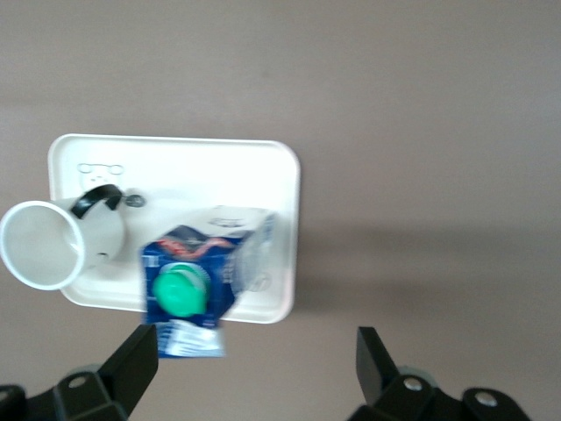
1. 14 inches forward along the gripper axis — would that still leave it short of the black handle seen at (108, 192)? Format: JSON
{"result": false}
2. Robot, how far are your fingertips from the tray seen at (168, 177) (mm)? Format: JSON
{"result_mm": 297}
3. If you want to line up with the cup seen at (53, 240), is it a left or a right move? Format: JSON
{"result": "left"}
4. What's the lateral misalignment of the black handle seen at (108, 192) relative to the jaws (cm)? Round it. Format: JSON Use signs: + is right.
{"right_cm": -18}
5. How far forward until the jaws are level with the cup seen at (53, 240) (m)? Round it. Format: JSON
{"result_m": 0.26}
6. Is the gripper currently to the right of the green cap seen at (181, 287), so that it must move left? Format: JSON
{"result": true}
